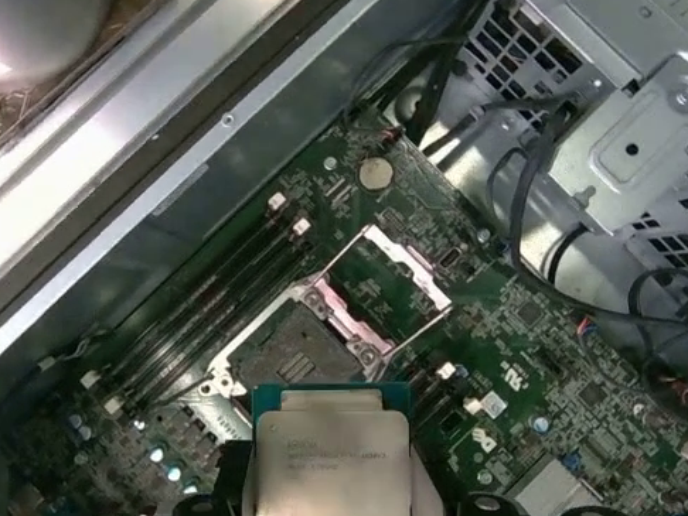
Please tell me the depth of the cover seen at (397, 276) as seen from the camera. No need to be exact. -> 336 mm
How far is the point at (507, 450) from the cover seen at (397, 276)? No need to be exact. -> 119 mm
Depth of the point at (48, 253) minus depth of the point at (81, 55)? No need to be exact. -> -167 mm
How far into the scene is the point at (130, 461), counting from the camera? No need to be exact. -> 321 mm
